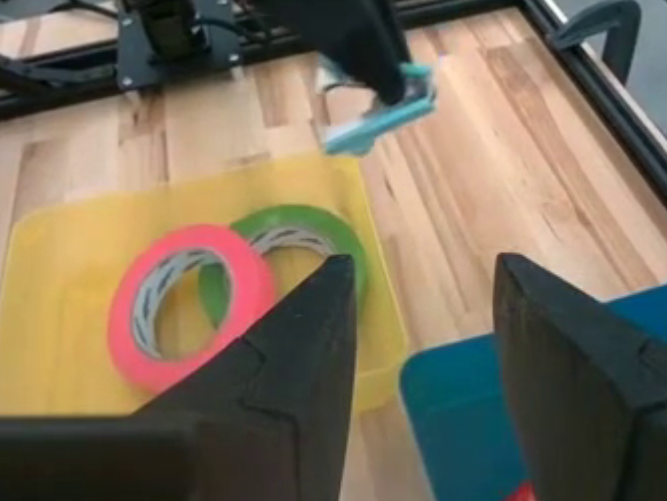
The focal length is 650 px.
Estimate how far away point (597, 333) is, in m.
0.076
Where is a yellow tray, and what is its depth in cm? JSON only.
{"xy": [79, 239], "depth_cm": 49.7}
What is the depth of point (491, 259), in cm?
49.4
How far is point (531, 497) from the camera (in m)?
0.324
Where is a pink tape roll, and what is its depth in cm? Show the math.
Position in the image: (199, 245)
Opposite edges: (112, 356), (251, 247)
Size in the image = sqrt((251 - 112)**2 + (356 - 247)**2) = 177 px
Real size ~ 11.5 cm
Distance = focal length * real size / size in the image = 650 * 11.5 / 177 = 42.2 cm
